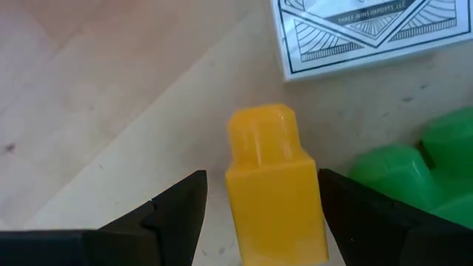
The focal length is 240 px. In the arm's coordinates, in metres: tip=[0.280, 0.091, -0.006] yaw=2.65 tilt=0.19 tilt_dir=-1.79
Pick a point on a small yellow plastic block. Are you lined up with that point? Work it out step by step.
Small yellow plastic block: at (271, 174)
Going straight down, the gripper lands at: (260, 177)
Offset right in the image ~ 0.002 m
Offset up in the image ~ 0.011 m
Image right, in the arm's axes = (cos(yaw), sin(yaw)) = (cos(2.65), sin(2.65)) = (-0.882, 0.472)
Image up, in the arm's axes = (-sin(yaw), cos(yaw)) = (-0.472, -0.882)
Move = offset right * image right + offset up * image up = 0.002 * (-0.882, 0.472) + 0.011 * (-0.472, -0.882) = (-0.007, -0.009) m
Goal = tip + move = (0.280, 0.091) + (-0.007, -0.009) = (0.273, 0.082) m
Length of the move = sqrt((-0.007)**2 + (-0.009)**2) = 0.011 m
Lined up (within 0.02 m)? 0.011 < 0.02, so yes
